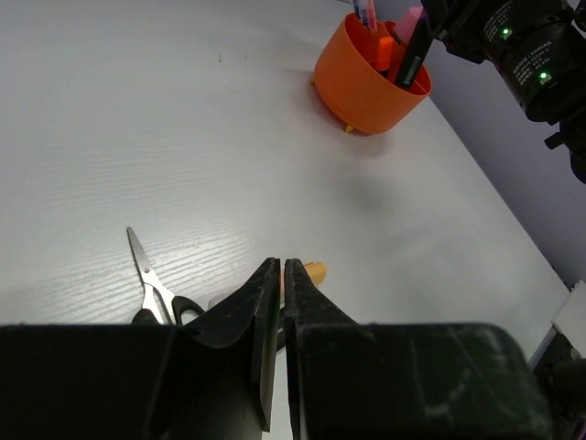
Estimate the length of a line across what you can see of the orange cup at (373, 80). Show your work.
Real size ≈ 14.0 cm
Endpoints: (335, 32), (402, 118)
Apparent size = √((402 − 335)² + (118 − 32)²) = 109 px
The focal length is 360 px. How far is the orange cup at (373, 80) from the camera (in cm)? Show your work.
Depth = focal length × real size / apparent size = 360 × 14.0 / 109 = 46.2 cm
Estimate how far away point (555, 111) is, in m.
0.273
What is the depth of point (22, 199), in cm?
24.8
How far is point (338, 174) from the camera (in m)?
0.445
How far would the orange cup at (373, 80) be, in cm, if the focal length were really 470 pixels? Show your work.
Depth = focal length × real size / apparent size = 470 × 14.0 / 109 = 60.4 cm
